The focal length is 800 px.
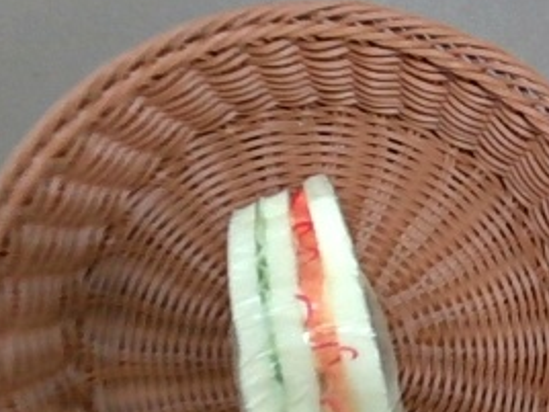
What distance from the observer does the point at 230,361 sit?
1.160 feet

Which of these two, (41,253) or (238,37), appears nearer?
(238,37)

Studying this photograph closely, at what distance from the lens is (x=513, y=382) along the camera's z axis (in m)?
0.35

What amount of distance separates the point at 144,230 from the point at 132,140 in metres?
0.04

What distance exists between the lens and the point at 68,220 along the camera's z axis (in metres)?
0.35

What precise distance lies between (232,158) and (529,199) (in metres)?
0.13

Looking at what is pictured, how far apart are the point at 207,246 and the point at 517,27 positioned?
172 millimetres

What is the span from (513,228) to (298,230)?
0.10 metres

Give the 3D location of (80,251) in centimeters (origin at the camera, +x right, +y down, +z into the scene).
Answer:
(-8.2, 2.0, 36.1)

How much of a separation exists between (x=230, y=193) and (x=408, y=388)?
0.12 metres

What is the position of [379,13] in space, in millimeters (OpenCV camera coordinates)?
(41, -74, 307)

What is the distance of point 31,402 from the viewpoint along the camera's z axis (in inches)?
13.93

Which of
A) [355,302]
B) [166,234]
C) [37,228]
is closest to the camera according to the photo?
[355,302]

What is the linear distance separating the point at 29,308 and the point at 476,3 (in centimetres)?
23.6

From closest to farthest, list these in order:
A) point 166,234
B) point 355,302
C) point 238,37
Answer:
point 355,302 → point 238,37 → point 166,234

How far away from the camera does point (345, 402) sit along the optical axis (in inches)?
10.28

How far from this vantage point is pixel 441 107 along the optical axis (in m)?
0.33

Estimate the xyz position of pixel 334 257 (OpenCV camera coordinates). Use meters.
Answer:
(0.023, 0.020, 0.303)

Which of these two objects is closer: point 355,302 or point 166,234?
point 355,302

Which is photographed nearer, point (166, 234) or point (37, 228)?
point (37, 228)

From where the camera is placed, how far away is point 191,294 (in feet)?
1.18

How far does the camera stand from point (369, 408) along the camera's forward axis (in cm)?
25.9

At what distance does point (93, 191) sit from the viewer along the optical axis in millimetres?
350
